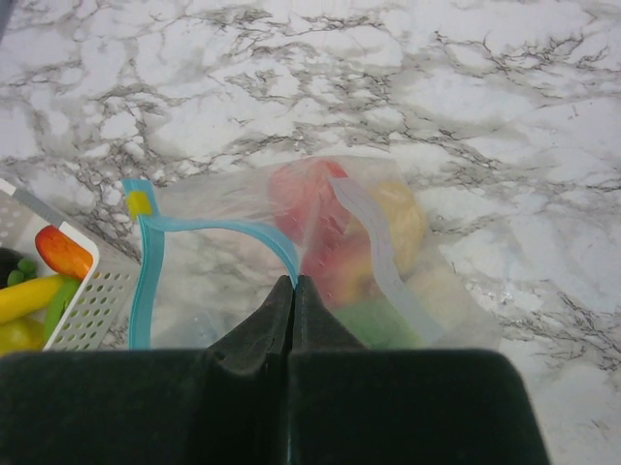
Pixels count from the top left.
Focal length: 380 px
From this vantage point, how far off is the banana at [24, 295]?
16.3 in.
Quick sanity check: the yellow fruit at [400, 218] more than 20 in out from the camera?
No.
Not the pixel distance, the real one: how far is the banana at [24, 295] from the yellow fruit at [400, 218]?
16.4 in.
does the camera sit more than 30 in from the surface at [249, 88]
No.
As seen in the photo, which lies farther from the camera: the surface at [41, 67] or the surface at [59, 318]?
The surface at [41, 67].
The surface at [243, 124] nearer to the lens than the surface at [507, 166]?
No.
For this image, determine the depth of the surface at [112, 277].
15.9 in.
